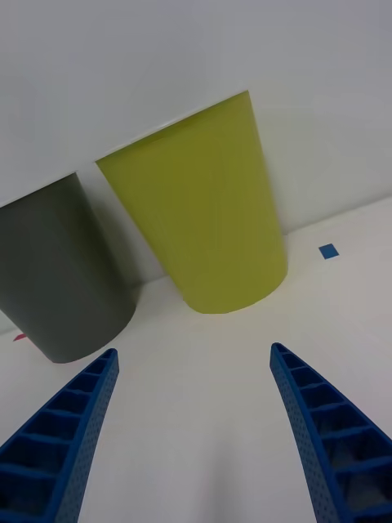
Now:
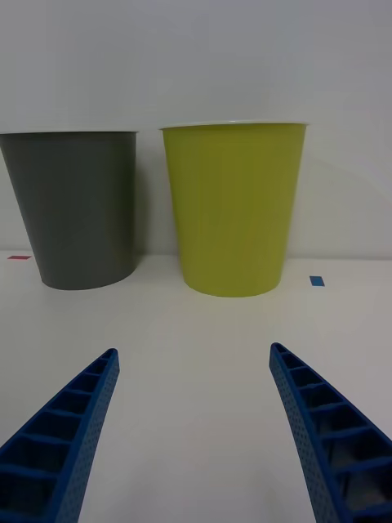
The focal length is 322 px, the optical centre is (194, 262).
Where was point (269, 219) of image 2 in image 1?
[248, 211]
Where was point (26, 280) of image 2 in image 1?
[32, 360]
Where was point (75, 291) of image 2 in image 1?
[81, 357]
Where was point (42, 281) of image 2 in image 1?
[47, 358]
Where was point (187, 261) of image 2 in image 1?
[180, 285]
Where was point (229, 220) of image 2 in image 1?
[204, 230]
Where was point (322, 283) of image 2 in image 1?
[334, 253]
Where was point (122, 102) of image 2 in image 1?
[52, 143]
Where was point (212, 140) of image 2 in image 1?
[148, 154]
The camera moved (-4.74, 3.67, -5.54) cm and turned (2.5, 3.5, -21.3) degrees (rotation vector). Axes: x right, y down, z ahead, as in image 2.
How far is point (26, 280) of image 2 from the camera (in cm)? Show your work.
In image 1: (32, 360)
Lens distortion: small
Without the rotation = (32, 360) rotated by (-2.5, -3.5, 21.3) degrees = (-24, 306)
Disparity in x = -24 - 26 = -50 px
Pixels from centre = -24 - 194 = -218 px
Depth = (focal length * move right - pixels from centre * move ahead) / disparity = (322 * (-4.74) - (-218) * (-5.54)) / (-50) = (-1526.28 - 1207.72) / (-50) = -2734 / (-50) = 54.7 cm
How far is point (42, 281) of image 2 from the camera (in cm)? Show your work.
In image 1: (47, 358)
Lens distortion: small
Without the rotation = (47, 358) rotated by (-2.5, -3.5, 21.3) degrees = (-8, 310)
Disparity in x = -8 - 42 = -50 px
Pixels from centre = -8 - 194 = -202 px
Depth = (focal length * move right - pixels from centre * move ahead) / disparity = (322 * (-4.74) - (-202) * (-5.54)) / (-50) = (-1526.28 - 1119.08) / (-50) = -2645.36 / (-50) = 52.9 cm
